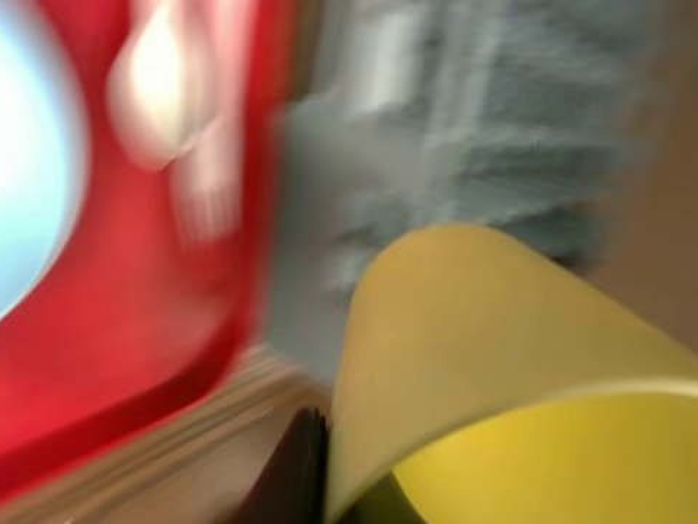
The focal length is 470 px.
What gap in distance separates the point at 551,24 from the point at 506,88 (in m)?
0.069

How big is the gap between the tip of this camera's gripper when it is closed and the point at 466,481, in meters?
0.041

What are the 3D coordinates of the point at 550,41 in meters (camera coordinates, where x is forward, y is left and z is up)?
(0.430, -0.181, 0.199)

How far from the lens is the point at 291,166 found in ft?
0.856

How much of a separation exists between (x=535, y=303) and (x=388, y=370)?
0.024 metres

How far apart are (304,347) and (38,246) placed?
16.8 cm

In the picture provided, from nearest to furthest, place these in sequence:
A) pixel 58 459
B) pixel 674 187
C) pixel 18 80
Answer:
pixel 18 80 → pixel 58 459 → pixel 674 187

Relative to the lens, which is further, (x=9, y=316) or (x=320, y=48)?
(x=320, y=48)

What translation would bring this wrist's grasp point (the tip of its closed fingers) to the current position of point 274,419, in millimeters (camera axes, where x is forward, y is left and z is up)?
(259, 52, -85)

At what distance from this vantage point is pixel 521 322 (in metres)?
0.067

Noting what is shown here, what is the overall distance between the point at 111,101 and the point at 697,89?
0.698 metres

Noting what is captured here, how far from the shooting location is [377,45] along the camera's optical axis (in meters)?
0.218

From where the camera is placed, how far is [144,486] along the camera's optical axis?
0.274 metres

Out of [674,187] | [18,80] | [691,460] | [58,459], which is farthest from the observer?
[674,187]

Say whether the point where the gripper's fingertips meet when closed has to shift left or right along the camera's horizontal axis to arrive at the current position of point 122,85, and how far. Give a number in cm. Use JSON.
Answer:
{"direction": "left", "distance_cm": 8.3}

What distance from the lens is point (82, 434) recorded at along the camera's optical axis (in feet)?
0.741

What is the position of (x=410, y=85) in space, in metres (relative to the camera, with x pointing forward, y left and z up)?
(0.216, -0.028, 0.080)

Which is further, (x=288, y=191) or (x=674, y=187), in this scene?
(x=674, y=187)

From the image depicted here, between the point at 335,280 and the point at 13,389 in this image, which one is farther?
the point at 335,280

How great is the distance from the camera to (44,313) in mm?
192

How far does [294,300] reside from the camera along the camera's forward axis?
0.921 ft

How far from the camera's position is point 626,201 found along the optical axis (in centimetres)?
66.1

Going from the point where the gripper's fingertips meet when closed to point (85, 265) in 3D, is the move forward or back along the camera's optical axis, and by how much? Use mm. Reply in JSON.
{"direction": "forward", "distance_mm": 103}

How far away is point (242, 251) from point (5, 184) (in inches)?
5.14

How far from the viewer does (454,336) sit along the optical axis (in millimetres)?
70

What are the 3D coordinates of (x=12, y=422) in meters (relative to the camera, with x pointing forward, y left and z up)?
(0.198, 0.147, -0.070)

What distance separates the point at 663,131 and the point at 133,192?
67.5cm
